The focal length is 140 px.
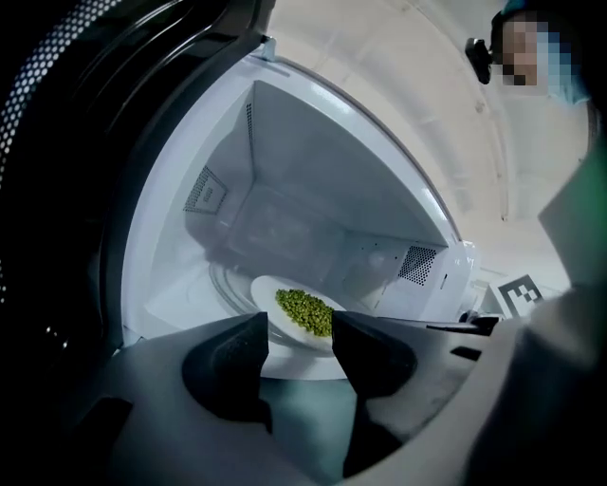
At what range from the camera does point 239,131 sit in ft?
0.336

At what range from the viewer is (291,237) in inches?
14.27

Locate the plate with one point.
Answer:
(268, 293)

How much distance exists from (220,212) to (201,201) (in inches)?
3.83

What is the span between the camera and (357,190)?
0.539 ft

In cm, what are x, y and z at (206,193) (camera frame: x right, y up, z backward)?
(-12.7, 6.5, -16.2)

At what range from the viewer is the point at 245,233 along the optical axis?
0.329m

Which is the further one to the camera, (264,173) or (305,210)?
(305,210)

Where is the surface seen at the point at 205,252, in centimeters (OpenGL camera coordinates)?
(-14.5, -1.4, -18.9)

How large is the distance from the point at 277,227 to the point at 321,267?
0.536 feet

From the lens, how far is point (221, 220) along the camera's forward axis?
26.8cm

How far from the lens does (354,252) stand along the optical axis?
33.7 cm

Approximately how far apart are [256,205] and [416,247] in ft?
1.098

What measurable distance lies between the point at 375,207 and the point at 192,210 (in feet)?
0.771

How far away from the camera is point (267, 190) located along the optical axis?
1.058 feet

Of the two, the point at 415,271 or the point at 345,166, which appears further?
the point at 415,271

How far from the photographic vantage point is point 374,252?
280mm
